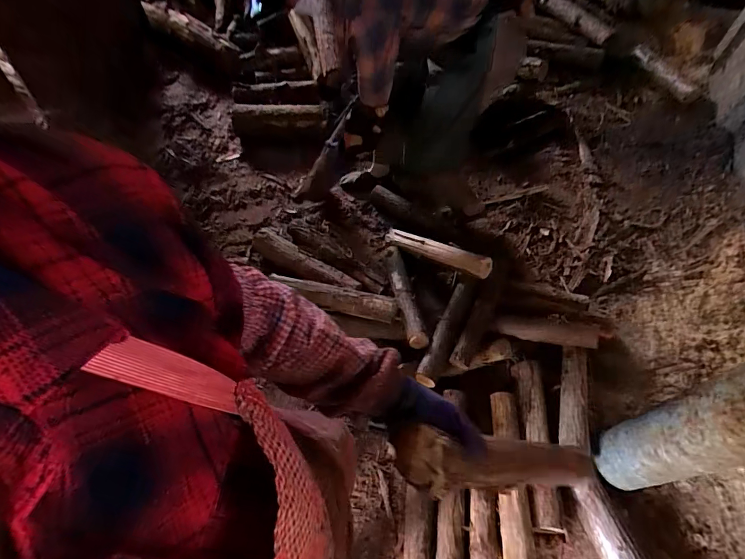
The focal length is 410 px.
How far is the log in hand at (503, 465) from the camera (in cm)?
55.0
